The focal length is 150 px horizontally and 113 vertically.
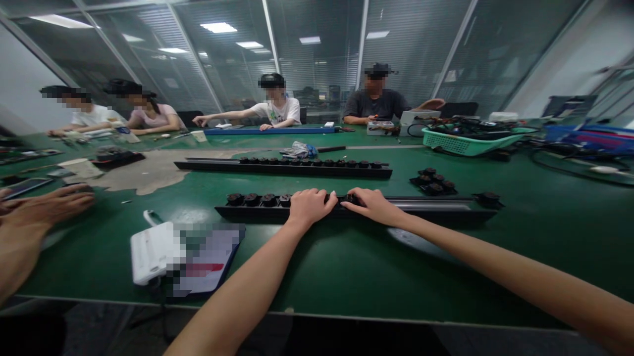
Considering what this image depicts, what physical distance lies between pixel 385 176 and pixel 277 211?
15.51 inches

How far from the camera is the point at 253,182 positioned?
55.5cm

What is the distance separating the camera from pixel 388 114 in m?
1.504

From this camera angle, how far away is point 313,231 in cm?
34.2

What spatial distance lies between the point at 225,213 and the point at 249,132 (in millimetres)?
1118

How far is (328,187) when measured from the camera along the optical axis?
1.687 feet

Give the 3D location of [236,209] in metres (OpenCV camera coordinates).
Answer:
(-0.202, 0.086, 0.377)

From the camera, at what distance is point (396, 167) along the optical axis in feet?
2.041

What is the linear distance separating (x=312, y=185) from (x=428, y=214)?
335 millimetres

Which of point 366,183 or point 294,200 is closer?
point 294,200

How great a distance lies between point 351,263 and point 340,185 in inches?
12.07

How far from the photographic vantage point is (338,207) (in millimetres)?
356

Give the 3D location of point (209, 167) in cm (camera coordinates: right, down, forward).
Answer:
(-46.8, -9.0, 65.9)

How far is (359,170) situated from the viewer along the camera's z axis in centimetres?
55.2

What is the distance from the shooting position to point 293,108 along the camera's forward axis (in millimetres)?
1499

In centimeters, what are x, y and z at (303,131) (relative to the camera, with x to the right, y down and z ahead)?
(-12.1, -52.2, 117.1)

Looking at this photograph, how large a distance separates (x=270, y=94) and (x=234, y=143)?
66.8 centimetres

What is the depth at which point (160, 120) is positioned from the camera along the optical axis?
153.1 cm

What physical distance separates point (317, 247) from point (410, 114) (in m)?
1.184

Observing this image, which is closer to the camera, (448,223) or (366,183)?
(448,223)
